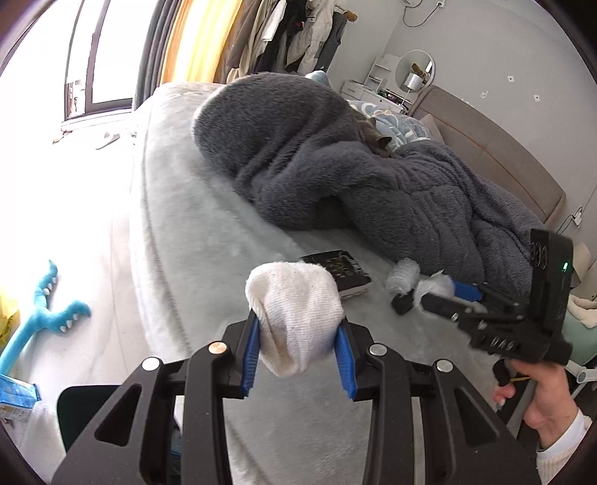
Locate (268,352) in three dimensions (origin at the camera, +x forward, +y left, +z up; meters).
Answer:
(0.102, 0.014, -0.051)

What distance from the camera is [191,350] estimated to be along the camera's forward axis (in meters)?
0.155

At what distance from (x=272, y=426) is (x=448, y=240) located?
35.0 cm

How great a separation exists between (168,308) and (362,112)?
3.150ft

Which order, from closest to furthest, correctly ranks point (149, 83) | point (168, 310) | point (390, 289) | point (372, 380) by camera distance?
point (372, 380) → point (168, 310) → point (390, 289) → point (149, 83)

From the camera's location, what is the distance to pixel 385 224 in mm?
264

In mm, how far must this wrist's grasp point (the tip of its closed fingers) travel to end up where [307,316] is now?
32

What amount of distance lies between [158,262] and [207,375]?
179 mm

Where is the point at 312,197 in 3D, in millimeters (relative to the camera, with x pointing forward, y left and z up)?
(241, -17, 54)

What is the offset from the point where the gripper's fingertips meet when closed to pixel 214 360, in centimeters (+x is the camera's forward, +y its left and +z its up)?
(-6.2, 2.8, -0.4)

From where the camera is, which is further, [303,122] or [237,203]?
[237,203]

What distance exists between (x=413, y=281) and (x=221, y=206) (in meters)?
0.257

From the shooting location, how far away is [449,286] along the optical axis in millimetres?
204

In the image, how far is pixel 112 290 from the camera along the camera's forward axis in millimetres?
519

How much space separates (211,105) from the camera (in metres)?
0.230

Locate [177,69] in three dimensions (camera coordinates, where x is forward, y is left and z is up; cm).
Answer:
(107.9, 83.6, 124.8)

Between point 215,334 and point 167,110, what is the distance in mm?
584

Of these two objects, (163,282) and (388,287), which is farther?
(388,287)

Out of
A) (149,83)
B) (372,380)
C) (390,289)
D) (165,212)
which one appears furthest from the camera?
(149,83)

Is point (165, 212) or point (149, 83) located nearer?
point (165, 212)

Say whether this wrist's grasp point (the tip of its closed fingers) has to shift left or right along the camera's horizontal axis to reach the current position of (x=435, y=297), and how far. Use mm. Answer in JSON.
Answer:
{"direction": "right", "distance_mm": 124}

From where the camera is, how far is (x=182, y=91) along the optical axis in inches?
23.27

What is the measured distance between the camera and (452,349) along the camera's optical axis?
22.9 centimetres

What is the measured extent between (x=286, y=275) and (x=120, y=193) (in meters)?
1.052

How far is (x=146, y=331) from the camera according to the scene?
214mm

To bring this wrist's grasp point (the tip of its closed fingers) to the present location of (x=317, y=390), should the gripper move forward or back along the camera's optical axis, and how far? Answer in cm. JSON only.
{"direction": "forward", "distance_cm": 2.2}

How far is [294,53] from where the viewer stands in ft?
4.534
